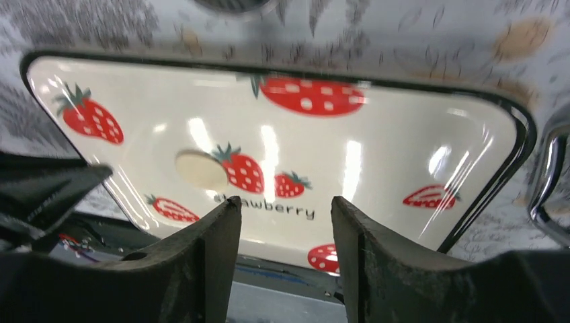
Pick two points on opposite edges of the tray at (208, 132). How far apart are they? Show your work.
Physical size ≈ 36.4 cm
Edges: (75, 147), (496, 191)
Size in pixels = sqrt((496 - 75)^2 + (191 - 147)^2) = 423 px
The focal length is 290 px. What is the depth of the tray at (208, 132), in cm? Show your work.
Depth = focal length * physical size / size in pixels = 290 * 36.4 / 423 = 25.0 cm
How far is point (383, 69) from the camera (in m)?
0.17
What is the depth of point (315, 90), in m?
0.19
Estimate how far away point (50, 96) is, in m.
0.23
